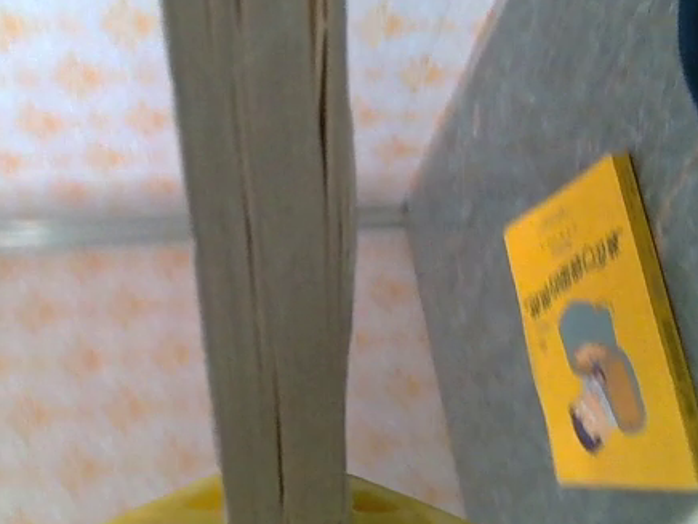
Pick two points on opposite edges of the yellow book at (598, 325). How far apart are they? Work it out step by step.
Real size ~ 20.9 cm
Edge pixels: (564, 188), (639, 487)
Size in the image = sqrt((639 - 564)**2 + (487 - 188)**2) = 308 px
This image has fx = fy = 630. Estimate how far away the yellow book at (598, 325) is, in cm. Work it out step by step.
Depth = focal length * real size / size in the image = 630 * 20.9 / 308 = 42.8 cm
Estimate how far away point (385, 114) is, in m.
0.757
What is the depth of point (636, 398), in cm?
39.6
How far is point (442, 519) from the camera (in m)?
0.075
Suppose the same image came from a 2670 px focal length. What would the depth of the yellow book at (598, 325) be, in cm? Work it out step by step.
Depth = focal length * real size / size in the image = 2670 * 20.9 / 308 = 181.2 cm
